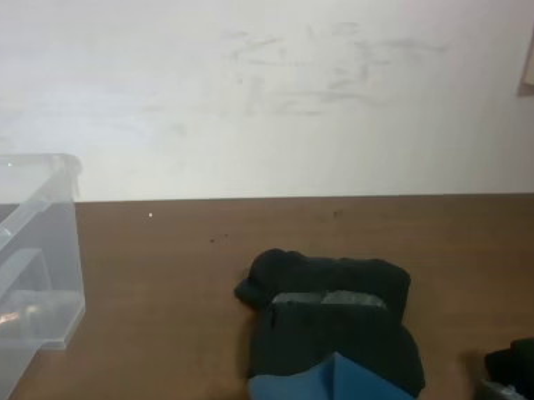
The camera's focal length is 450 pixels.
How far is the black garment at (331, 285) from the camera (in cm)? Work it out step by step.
Physical size ≈ 13.8 cm
Opposite edges: (247, 277), (407, 293)
Apparent size = √((407 − 247)² + (293 − 277)²) = 161 px
Distance = focal length × physical size ÷ apparent size = 450 × 13.8 ÷ 161 = 38.6 cm
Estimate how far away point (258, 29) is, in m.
0.516
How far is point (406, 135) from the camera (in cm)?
57.1
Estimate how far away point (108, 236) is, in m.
0.544
